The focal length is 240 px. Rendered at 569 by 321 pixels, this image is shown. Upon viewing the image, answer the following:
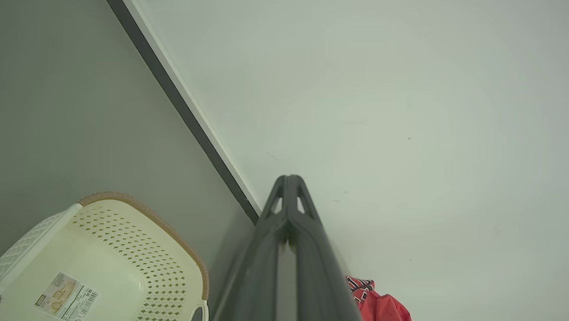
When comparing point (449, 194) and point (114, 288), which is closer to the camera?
point (114, 288)

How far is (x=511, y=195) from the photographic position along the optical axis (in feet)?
2.017

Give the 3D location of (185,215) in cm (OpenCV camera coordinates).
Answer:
(-27.5, 15.5, 66.1)

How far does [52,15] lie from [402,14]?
70.4 cm

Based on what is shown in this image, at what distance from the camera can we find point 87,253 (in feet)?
1.344

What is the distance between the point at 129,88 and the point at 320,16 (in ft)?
1.579

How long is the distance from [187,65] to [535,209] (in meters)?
1.016

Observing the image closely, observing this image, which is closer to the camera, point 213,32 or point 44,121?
point 44,121

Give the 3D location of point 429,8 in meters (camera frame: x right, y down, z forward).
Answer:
(0.294, -0.310, 0.483)

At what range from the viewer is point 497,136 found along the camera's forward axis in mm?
600

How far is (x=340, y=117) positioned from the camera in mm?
634

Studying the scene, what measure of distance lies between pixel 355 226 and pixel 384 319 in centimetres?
33.9

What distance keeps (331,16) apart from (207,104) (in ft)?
1.220

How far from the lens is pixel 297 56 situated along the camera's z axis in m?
0.566

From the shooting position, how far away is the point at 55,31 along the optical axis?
0.455 m

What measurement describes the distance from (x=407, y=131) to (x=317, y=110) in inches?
9.71

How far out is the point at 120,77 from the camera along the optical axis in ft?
1.886

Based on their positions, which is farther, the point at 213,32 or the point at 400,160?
the point at 400,160

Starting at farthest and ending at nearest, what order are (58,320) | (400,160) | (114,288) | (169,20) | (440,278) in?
(440,278) > (400,160) > (169,20) > (114,288) > (58,320)

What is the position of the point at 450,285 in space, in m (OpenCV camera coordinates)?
(0.650, 0.484, 0.871)

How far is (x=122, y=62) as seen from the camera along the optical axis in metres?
0.586

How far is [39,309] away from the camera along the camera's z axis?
32.6cm

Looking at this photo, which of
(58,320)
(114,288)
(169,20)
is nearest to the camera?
(58,320)
